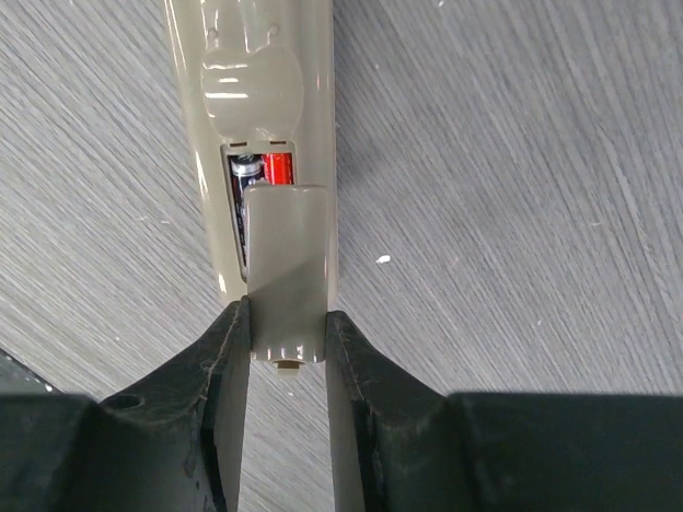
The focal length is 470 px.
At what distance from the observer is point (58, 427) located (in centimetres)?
3.2

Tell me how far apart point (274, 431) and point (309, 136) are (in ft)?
0.620

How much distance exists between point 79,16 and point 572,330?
237mm

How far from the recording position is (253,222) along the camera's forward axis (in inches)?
5.18

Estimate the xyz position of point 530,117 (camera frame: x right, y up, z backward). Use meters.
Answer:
(0.065, 0.048, -0.170)

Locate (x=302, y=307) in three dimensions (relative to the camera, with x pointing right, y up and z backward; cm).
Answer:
(-1.2, -1.6, -14.3)

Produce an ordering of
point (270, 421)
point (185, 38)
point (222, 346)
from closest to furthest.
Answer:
point (222, 346) < point (185, 38) < point (270, 421)

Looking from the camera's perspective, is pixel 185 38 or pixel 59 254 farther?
pixel 59 254

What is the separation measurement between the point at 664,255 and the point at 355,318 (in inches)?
5.16

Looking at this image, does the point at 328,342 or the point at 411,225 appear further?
the point at 411,225

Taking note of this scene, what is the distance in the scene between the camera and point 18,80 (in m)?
0.153

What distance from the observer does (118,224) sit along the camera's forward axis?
0.187m

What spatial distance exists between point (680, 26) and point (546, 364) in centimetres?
15.2

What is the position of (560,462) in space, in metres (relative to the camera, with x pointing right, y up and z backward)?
(0.015, -0.014, -0.033)

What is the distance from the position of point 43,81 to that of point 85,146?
0.025m

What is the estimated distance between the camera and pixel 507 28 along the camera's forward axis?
0.504 feet

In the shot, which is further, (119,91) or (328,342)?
(119,91)

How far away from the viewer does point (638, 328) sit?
0.230m

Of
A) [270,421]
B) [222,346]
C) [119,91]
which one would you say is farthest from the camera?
[270,421]

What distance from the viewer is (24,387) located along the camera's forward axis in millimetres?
241

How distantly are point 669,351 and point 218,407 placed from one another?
0.241 metres

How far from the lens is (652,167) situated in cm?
18.3

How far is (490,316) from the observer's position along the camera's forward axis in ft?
0.730
